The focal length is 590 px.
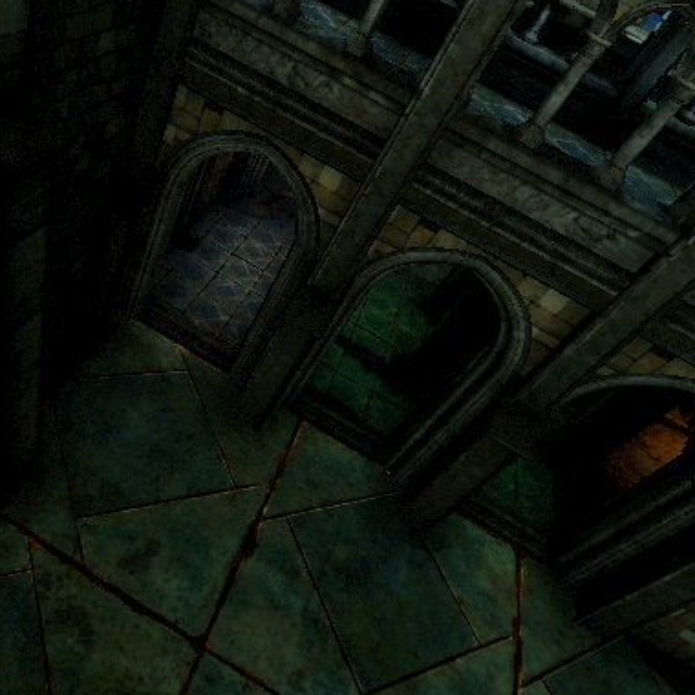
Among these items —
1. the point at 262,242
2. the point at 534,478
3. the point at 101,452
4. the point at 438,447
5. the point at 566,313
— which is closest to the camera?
the point at 566,313

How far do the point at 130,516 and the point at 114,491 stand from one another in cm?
43

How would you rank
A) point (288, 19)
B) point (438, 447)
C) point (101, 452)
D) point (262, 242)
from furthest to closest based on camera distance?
point (262, 242) → point (438, 447) → point (101, 452) → point (288, 19)

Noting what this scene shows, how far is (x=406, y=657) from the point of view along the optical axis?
29.4 ft

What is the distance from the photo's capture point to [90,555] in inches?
299

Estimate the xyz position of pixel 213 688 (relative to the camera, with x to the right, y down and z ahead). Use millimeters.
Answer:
(-1676, 4014, 7470)

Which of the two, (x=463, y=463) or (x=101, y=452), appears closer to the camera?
(x=101, y=452)

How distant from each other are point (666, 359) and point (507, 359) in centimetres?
182

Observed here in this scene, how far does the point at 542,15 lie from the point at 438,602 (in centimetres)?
1018

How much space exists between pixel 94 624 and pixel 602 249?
748cm

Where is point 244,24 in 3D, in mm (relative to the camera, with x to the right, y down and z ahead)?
(-1211, -3824, 6369)

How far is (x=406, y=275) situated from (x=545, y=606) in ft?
25.9

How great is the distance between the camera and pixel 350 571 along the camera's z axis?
30.6 ft

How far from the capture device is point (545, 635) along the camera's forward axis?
33.9 ft

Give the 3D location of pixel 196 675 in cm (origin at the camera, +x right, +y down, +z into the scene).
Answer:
(-188, 389, 746)

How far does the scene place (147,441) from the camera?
8948mm

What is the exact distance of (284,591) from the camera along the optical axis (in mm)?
8632

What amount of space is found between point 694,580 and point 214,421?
23.4 ft

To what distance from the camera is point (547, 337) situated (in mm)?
8211

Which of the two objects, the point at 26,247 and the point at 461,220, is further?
the point at 461,220

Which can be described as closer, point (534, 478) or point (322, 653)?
point (322, 653)

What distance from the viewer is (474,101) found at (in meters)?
10.5

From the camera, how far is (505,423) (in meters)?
8.60
